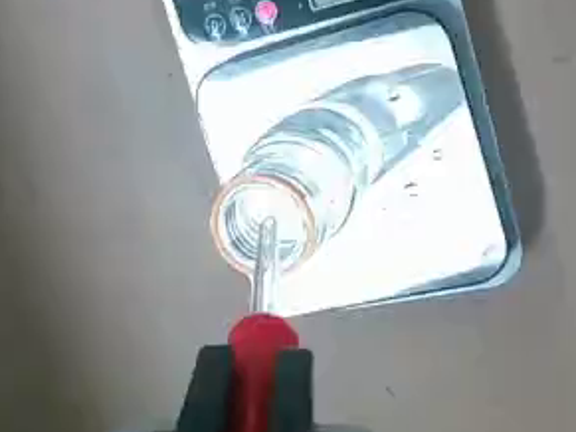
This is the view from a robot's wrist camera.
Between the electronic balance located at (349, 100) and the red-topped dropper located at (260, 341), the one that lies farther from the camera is the electronic balance.
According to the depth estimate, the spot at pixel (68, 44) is 44 cm from the camera.
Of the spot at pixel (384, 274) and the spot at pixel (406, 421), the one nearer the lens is the spot at pixel (384, 274).
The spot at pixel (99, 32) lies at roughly 43 cm from the camera.
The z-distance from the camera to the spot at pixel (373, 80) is 37 cm.
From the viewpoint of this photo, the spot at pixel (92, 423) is 53 cm away.
